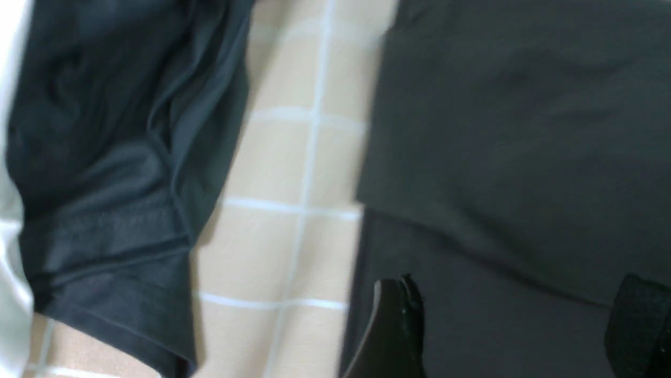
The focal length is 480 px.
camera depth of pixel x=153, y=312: 17.8 cm
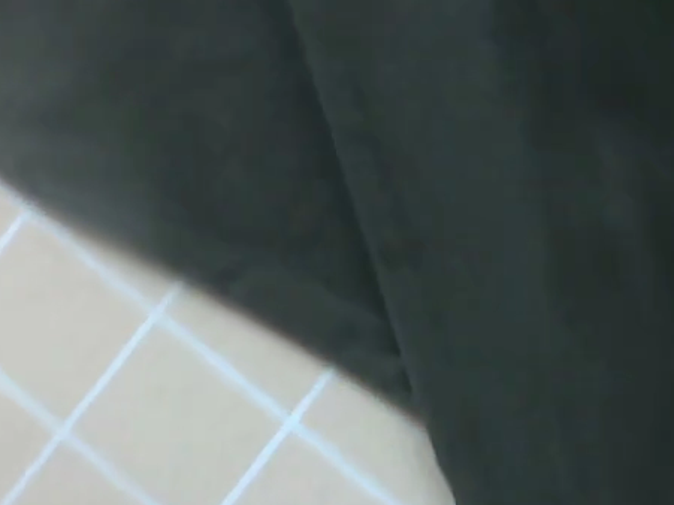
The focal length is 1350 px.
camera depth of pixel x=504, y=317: 34.0 cm
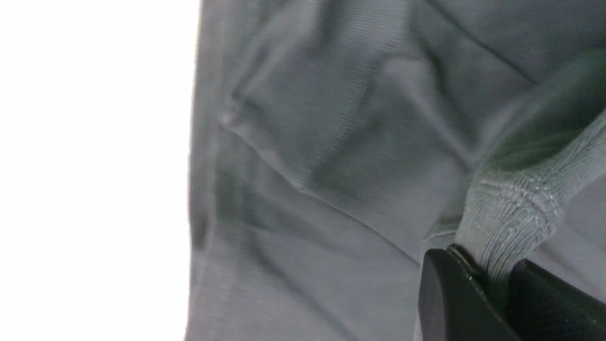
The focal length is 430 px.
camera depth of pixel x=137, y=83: 18.7 cm
